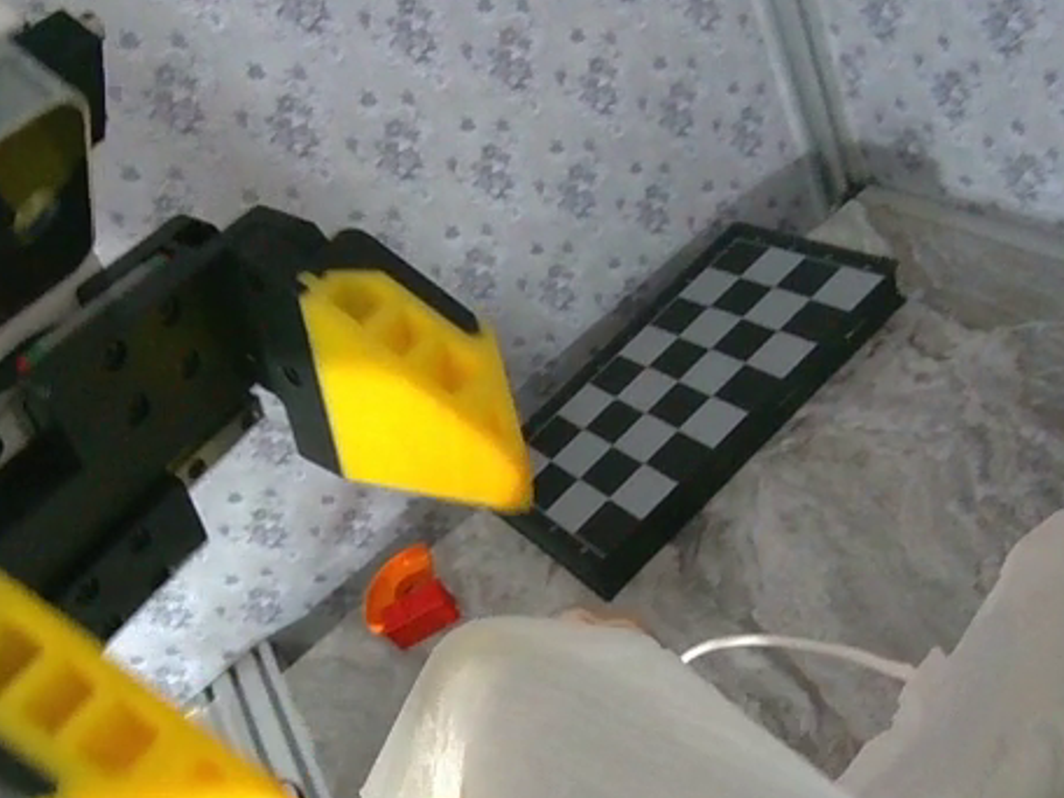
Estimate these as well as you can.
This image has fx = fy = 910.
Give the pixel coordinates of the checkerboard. (x=712, y=393)
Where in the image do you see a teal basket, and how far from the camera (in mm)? I can't spot any teal basket.
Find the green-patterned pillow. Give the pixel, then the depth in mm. This image doesn't seem to have a green-patterned pillow in it.
